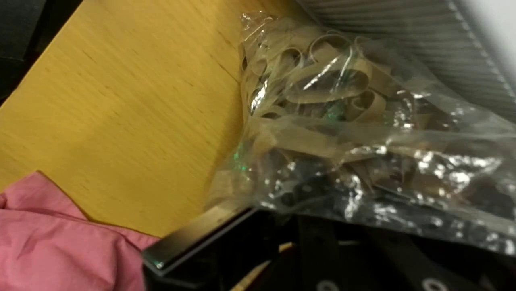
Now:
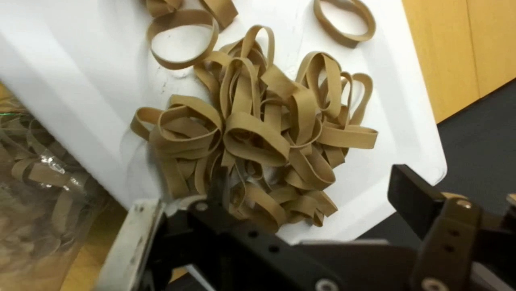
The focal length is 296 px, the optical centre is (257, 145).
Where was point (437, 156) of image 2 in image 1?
out of view
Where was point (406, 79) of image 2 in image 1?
out of view
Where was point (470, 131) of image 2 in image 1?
out of view
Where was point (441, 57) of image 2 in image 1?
out of view
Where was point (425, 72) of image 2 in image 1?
out of view
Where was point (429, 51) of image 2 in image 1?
out of view
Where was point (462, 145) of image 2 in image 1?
out of view
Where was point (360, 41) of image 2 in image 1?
out of view
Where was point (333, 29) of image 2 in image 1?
out of view
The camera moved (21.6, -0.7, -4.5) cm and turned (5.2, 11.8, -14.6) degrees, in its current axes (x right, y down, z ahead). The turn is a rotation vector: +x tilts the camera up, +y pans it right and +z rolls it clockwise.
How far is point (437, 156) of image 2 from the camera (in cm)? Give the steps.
Match in image 1: out of view, so can't triangulate
Depth ≈ 29.3 cm
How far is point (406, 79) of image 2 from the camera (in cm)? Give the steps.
Match in image 1: out of view, so can't triangulate
Depth ≈ 25.0 cm
